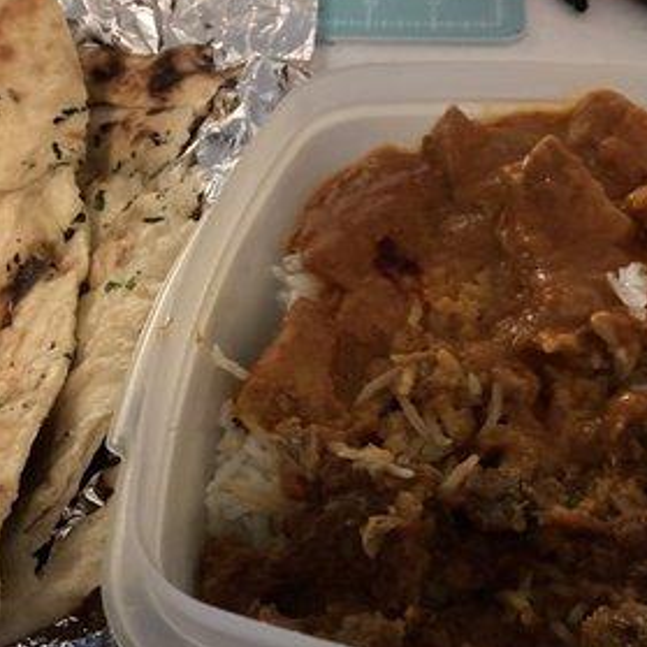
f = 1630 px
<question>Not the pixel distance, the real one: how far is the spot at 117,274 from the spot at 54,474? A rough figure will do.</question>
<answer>6 centimetres</answer>
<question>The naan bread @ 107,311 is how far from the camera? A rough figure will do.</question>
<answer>40 centimetres</answer>
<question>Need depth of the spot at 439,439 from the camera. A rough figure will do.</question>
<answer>36 centimetres</answer>
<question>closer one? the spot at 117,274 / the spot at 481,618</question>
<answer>the spot at 481,618</answer>
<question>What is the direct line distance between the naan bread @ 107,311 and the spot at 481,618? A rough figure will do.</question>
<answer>12 centimetres</answer>
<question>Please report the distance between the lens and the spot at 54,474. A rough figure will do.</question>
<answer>37 centimetres</answer>
